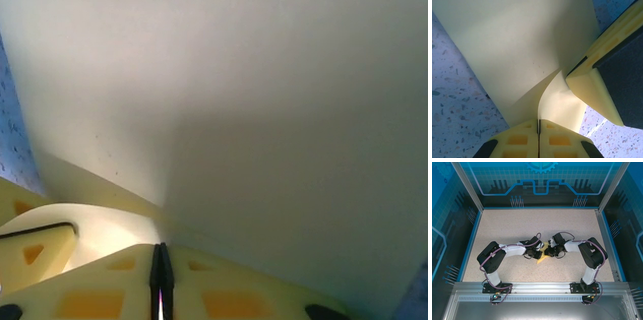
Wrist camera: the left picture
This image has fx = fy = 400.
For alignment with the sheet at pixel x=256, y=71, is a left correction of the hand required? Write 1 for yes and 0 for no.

0

